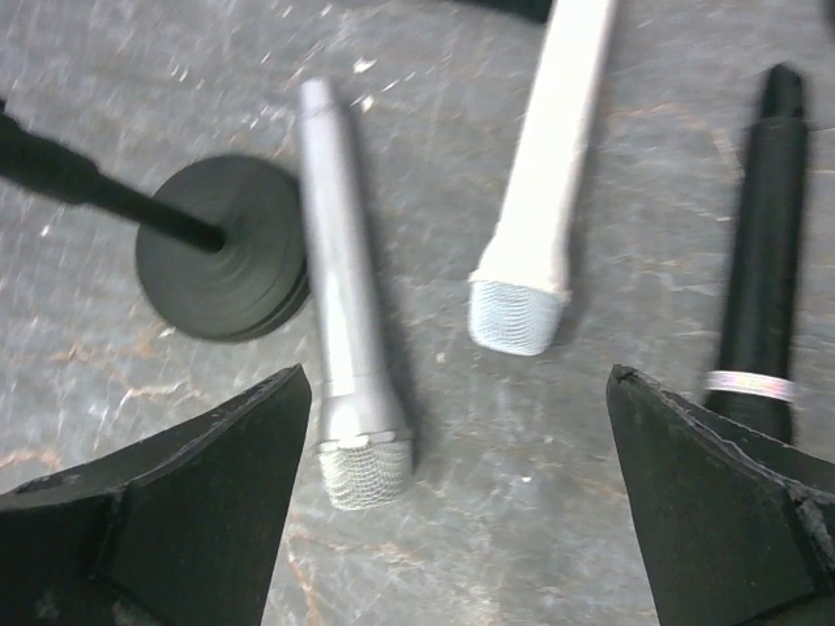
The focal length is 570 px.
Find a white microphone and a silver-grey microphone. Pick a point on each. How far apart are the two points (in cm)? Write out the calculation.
White microphone: at (521, 274), depth ≈ 26.6 cm
Silver-grey microphone: at (363, 427), depth ≈ 26.8 cm
Difference in the image plane ≈ 10.4 cm
Depth difference = 26.8 − 26.6 = 0.2 cm
Straight-line distance = √(difference in the image plane² + depth difference²) = √(10.4² + 0.2²) = 10.4 cm
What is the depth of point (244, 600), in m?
0.107
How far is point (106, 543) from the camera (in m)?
0.065
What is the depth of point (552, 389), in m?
0.302
